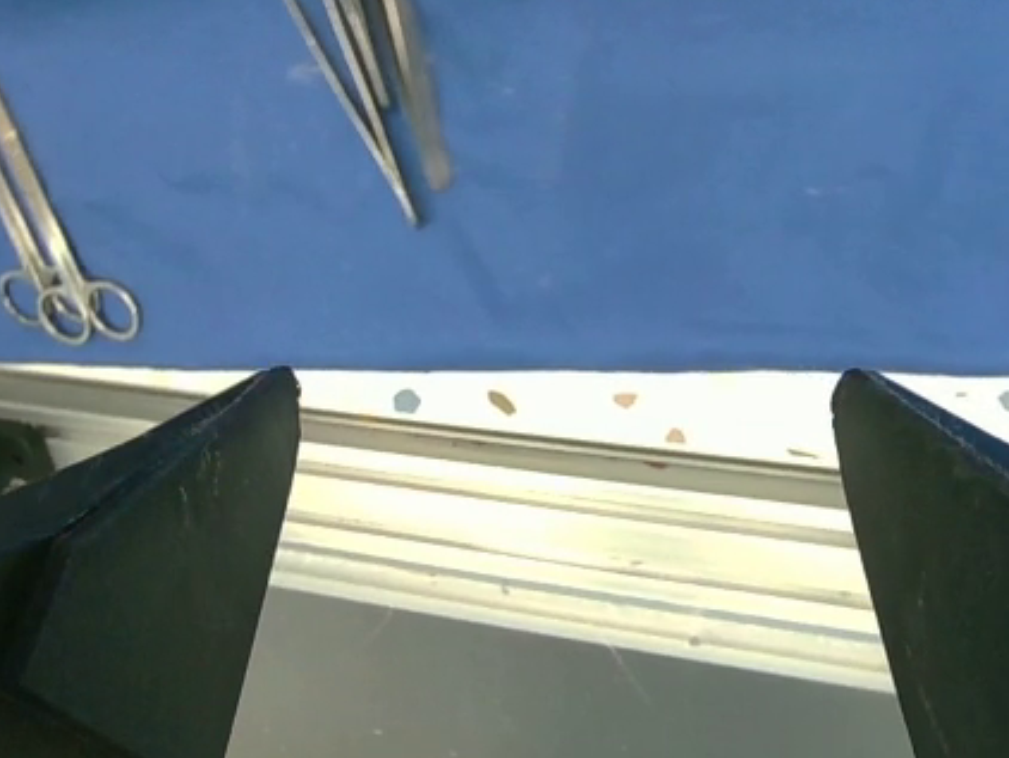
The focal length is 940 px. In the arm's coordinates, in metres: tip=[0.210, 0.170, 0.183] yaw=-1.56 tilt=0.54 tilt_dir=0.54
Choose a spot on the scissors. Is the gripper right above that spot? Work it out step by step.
Scissors: at (72, 302)
Going straight down, the gripper lands at: (724, 133)
Offset right in the picture ≈ -0.278 m
Offset up in the picture ≈ -0.097 m
Picture right, in the arm's axes = (cos(yaw), sin(yaw)) = (cos(-1.56), sin(-1.56)) = (0.011, -1.000)
Picture up, in the arm's axes = (-sin(yaw), cos(yaw)) = (1.000, 0.011)
Move = offset right × picture right + offset up × picture up = -0.278 × (0.011, -1.000) + (-0.097) × (1.000, 0.011) = (-0.100, 0.277) m
Goal = tip + move = (0.210, 0.170) + (-0.100, 0.277) = (0.110, 0.447) m
Length of the move = √((-0.100)² + 0.277²) = 0.294 m
Lined up (within 0.02 m)? 0.294 ≥ 0.02, so no
